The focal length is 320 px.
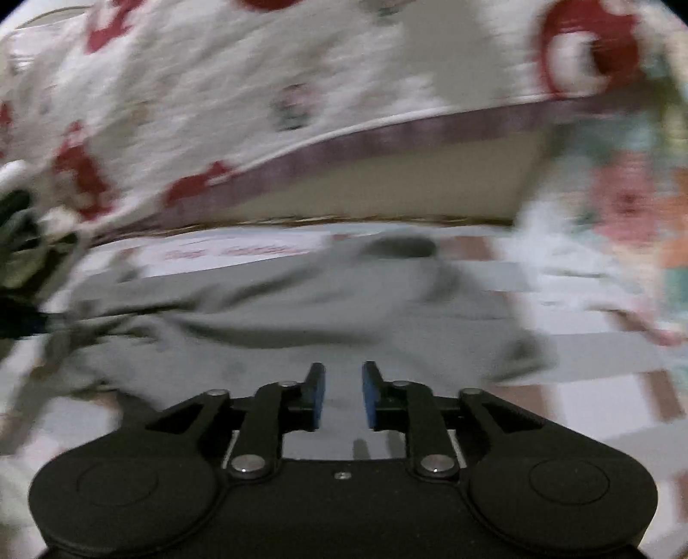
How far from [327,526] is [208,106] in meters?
0.535

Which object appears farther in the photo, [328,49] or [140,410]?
[328,49]

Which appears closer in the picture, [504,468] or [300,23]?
[504,468]

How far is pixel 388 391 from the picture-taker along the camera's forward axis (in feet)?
0.332

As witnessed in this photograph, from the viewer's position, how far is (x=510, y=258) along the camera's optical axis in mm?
400

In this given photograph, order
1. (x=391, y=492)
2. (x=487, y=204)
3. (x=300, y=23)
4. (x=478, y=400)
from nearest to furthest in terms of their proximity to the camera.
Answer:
1. (x=391, y=492)
2. (x=478, y=400)
3. (x=300, y=23)
4. (x=487, y=204)

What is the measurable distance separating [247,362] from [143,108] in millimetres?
476

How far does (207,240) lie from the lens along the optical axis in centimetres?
51.1

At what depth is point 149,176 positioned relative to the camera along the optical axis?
0.494 metres

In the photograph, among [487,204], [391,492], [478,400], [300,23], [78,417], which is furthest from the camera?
[487,204]

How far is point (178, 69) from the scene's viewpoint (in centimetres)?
36.2

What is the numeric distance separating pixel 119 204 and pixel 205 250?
0.921ft

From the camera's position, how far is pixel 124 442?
55 millimetres

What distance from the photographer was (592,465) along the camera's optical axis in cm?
4.5

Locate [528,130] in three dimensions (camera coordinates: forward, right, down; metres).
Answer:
(0.333, 0.252, -0.225)

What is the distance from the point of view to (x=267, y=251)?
1.519ft

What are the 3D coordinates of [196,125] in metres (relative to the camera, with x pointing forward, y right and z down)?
(0.426, -0.235, -0.279)

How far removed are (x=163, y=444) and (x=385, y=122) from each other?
444 mm

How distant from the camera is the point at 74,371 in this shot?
1.002 feet

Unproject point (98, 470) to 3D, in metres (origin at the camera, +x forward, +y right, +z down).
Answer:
(0.043, -0.048, 0.035)

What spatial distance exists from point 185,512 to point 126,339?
1.277ft

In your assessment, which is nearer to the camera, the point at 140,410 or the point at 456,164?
the point at 140,410

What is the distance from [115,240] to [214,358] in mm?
498
